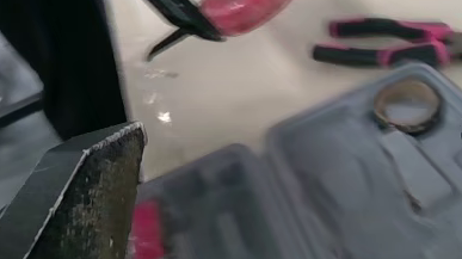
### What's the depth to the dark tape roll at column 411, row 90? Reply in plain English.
Seen from the camera, the dark tape roll at column 411, row 90 lies at a depth of 29.6 centimeters.

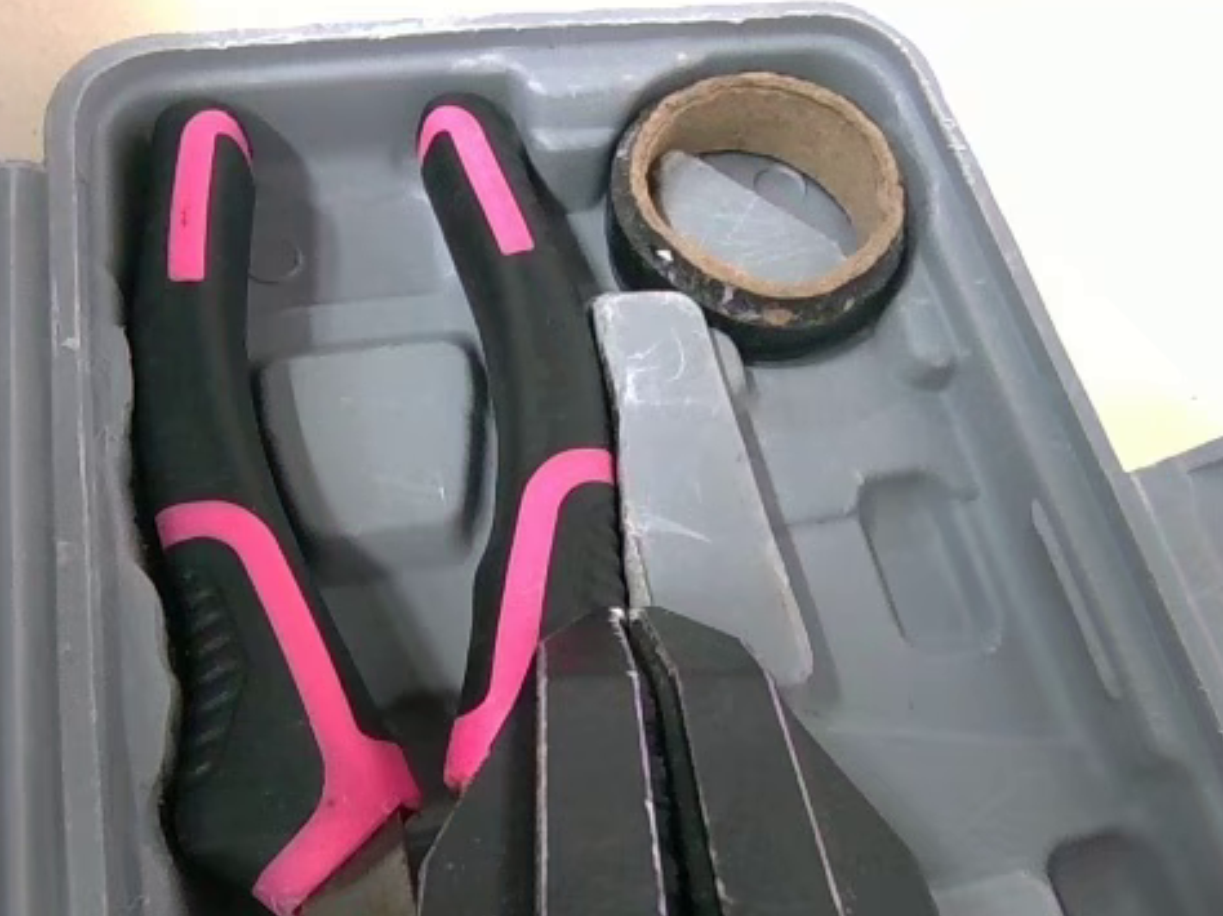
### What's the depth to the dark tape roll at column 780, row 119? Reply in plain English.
Seen from the camera, the dark tape roll at column 780, row 119 lies at a depth of 13.3 centimeters.

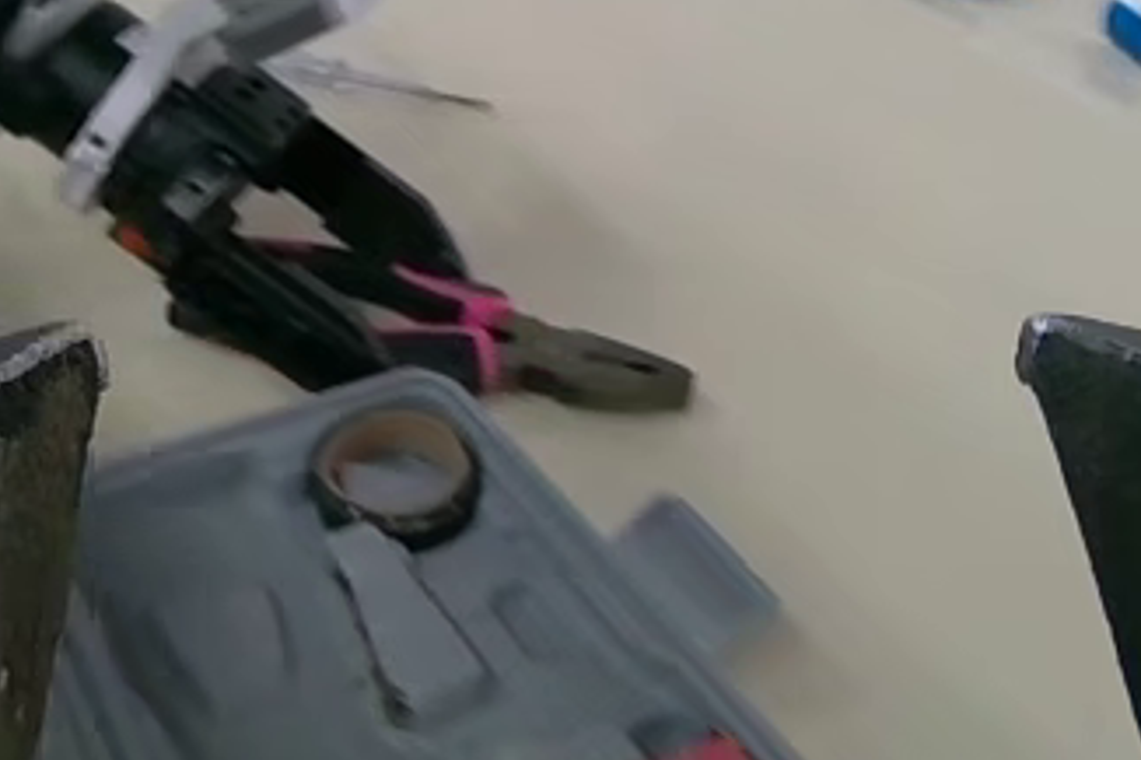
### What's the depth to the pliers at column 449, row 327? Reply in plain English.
Seen from the camera, the pliers at column 449, row 327 lies at a depth of 40.0 centimeters.

